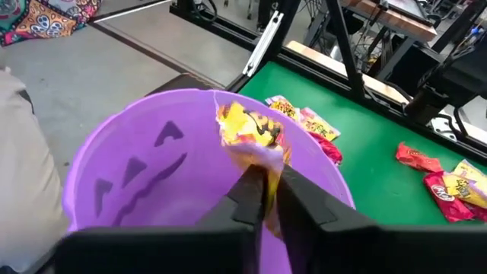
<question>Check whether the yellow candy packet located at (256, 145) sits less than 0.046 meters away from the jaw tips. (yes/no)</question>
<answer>yes</answer>
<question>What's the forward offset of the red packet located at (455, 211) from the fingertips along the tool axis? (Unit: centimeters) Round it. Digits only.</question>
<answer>21</answer>
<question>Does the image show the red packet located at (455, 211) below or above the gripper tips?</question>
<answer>below</answer>
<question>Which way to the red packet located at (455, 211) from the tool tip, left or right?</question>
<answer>right</answer>
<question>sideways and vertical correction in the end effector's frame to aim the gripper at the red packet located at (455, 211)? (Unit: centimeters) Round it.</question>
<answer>right 31, then down 18</answer>
